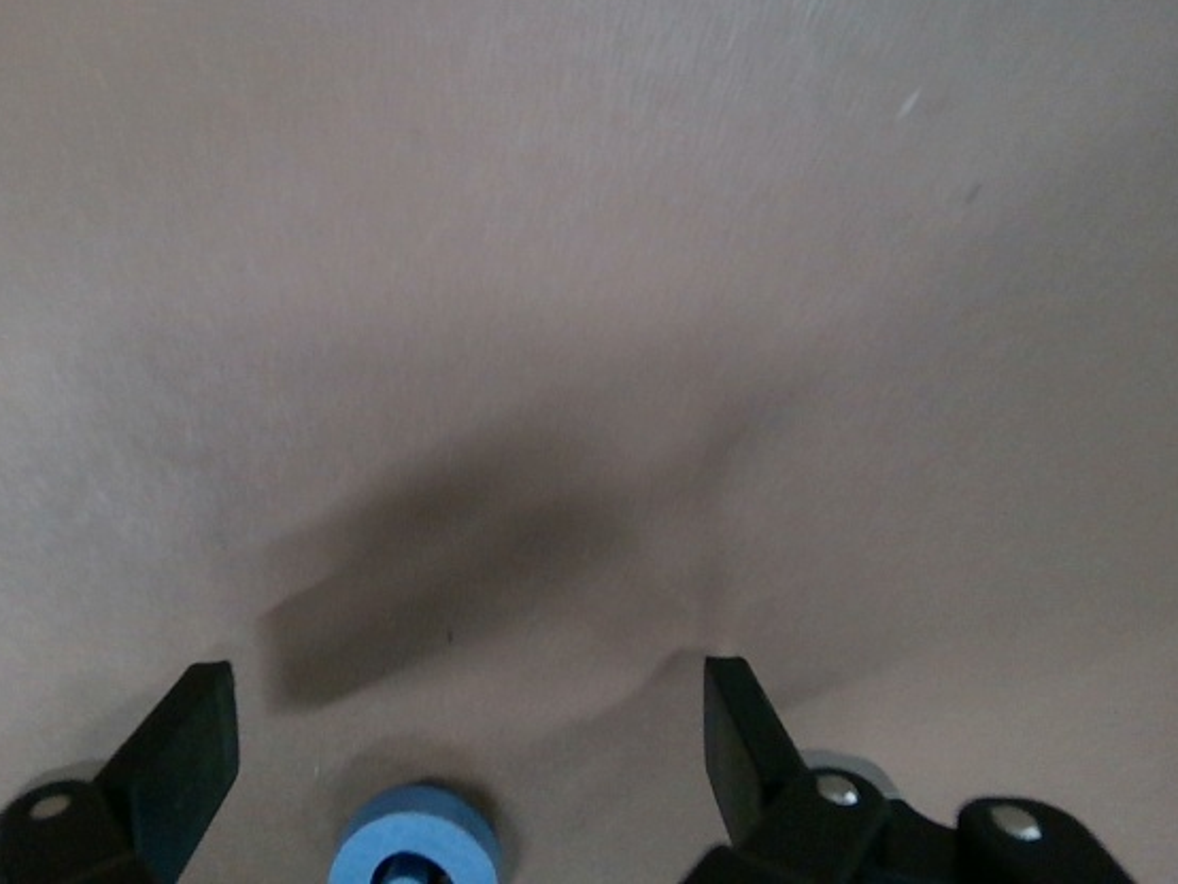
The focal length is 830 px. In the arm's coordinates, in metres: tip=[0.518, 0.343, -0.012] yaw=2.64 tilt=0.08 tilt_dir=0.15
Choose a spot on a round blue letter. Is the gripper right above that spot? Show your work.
Round blue letter: at (417, 846)
Where the gripper would land: (469, 676)
Gap right in the image ≈ -0.009 m
Gap up in the image ≈ -0.028 m
Image right, in the arm's axes = (cos(yaw), sin(yaw)) = (cos(2.64), sin(2.64)) = (-0.877, 0.481)
Image up, in the arm's axes = (-sin(yaw), cos(yaw)) = (-0.481, -0.877)
Move = gap right × image right + gap up × image up = -0.009 × (-0.877, 0.481) + (-0.028) × (-0.481, -0.877) = (0.021, 0.020) m
New position = tip + move = (0.518, 0.343) + (0.021, 0.020) = (0.539, 0.363) m
Length of the move = √(0.021² + 0.020²) = 0.029 m
Lined up (within 0.02 m)? 0.029 ≥ 0.02, so no
